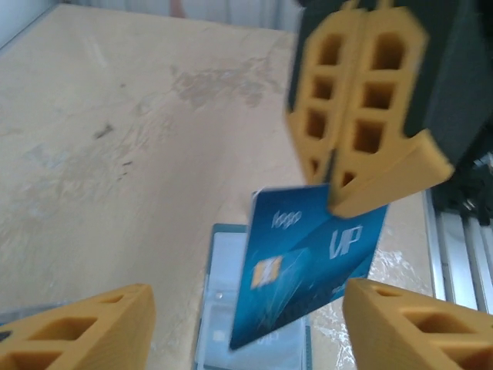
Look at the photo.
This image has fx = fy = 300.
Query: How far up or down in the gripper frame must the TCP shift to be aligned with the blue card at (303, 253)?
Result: 5 millimeters up
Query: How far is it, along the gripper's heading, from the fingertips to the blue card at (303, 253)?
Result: 12 millimeters
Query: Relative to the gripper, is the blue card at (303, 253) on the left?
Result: no
